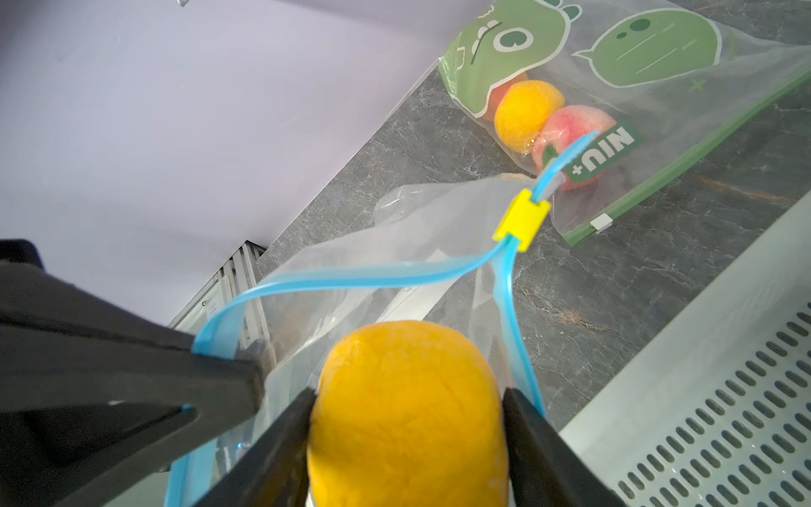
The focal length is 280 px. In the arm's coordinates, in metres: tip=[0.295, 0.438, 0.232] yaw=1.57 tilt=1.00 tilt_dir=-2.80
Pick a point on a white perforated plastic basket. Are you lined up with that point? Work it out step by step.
White perforated plastic basket: pixel (694, 432)
Where the gripper would land if lowered vertically: (409, 408)
Offset right in the picture ≈ 0.122 m
Offset up in the picture ≈ -0.017 m
Picture right, in the arm's axes = (cos(yaw), sin(yaw)) = (cos(1.57), sin(1.57)) = (0.001, 1.000)
Picture up, in the arm's axes = (-sin(yaw), cos(yaw)) = (-1.000, 0.001)
Move = offset right × picture right + offset up × picture up = 0.122 × (0.001, 1.000) + (-0.017) × (-1.000, 0.001) = (0.017, 0.122) m
New position = tip + move = (0.295, 0.438) + (0.017, 0.122) = (0.312, 0.560) m
Distance to move = √(0.017² + 0.122²) = 0.123 m
Lined up (within 0.02 m)? 0.123 ≥ 0.02, so no
